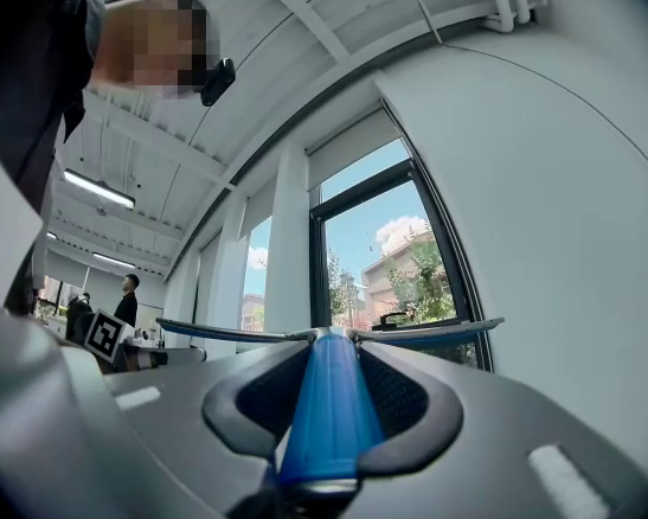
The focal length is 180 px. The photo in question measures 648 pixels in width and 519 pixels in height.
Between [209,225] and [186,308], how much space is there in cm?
135.7

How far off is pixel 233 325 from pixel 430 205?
5.368 ft

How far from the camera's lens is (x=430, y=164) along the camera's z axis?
0.49 metres

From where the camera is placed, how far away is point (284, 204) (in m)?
1.04

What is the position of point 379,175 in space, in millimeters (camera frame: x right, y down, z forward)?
(308, -469, 912)

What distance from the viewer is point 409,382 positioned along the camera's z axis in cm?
6.2

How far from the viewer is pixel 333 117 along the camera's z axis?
46.29 inches

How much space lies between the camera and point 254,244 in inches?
67.37

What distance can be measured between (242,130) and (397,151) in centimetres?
151.8

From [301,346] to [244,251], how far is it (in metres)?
1.79

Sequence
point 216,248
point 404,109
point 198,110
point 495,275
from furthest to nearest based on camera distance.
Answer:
point 216,248
point 198,110
point 404,109
point 495,275

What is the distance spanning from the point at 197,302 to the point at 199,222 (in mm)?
1274

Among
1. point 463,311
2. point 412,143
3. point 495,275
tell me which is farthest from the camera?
point 412,143

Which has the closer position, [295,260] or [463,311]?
[463,311]

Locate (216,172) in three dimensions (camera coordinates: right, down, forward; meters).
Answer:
(-1.240, -0.978, 1.763)

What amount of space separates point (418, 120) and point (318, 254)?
2.844 feet

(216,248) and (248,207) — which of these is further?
(216,248)

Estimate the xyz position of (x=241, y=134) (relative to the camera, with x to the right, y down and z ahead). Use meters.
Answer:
(-0.868, -1.267, 1.527)

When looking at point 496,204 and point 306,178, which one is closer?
point 496,204

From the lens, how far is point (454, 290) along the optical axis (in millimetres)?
560

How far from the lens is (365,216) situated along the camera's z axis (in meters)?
1.08

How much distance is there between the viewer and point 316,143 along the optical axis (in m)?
1.35

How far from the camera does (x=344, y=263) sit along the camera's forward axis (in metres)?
1.08
